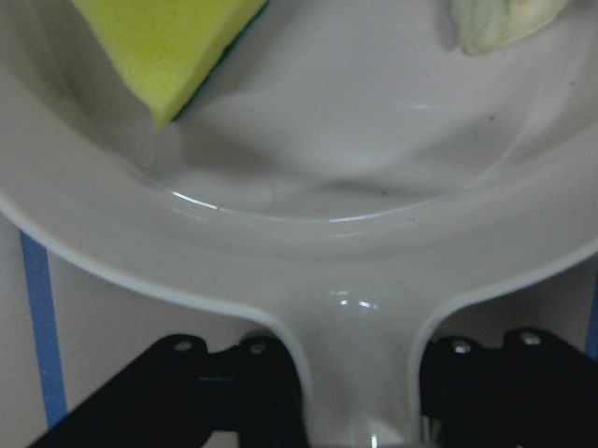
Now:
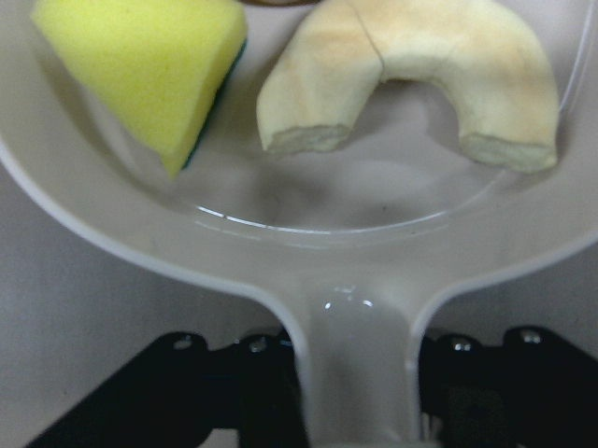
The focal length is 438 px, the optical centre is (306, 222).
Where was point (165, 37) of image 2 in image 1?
out of view
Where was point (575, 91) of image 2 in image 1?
out of view
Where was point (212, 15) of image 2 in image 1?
out of view
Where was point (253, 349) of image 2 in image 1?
on the gripper
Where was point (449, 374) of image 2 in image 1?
on the gripper
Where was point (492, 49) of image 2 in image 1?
out of view
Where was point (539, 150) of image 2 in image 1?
out of view
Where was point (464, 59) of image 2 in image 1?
out of view
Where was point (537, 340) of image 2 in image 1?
on the gripper
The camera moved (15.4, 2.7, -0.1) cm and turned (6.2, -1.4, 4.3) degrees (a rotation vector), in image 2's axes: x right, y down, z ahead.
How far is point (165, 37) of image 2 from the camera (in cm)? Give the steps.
Match in image 1: out of view, so can't triangulate
Depth ≈ 14.1 cm
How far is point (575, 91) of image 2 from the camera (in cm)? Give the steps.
Match in image 1: out of view, so can't triangulate
Depth ≈ 16.4 cm
